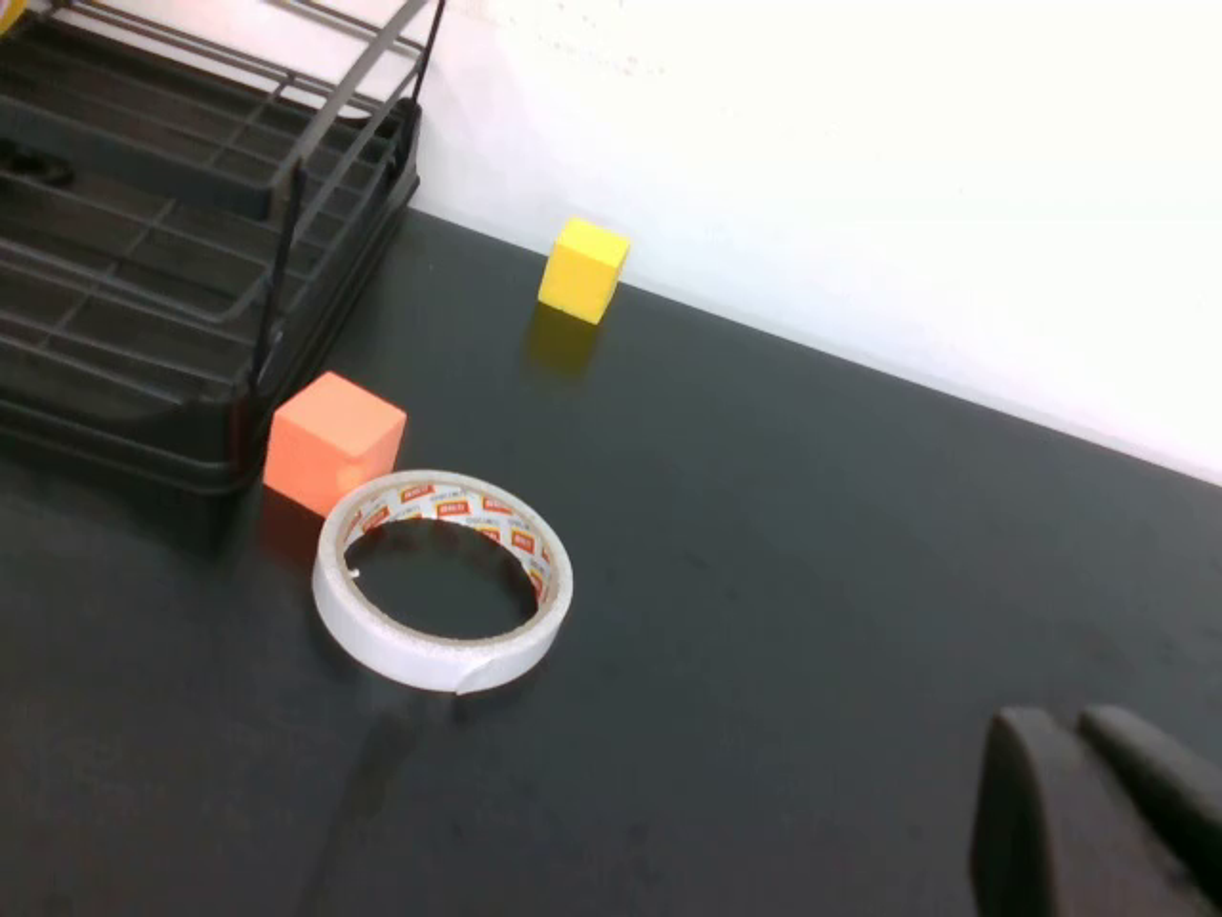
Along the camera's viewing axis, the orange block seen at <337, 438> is 43.4 centimetres out.
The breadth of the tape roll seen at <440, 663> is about 9.2 centimetres.
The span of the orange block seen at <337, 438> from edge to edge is 4.8 centimetres.
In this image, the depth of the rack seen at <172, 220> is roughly 55.1 centimetres.
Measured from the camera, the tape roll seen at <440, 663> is 40.0 centimetres away.
